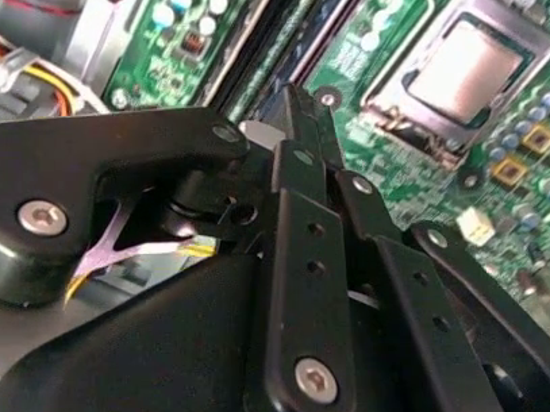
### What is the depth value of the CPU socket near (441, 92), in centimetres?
~20.9 cm

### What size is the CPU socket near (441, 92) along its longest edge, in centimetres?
~6.5 cm

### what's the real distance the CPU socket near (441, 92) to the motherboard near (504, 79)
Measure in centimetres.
~2.4 cm

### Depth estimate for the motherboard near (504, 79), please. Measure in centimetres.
~20.4 cm

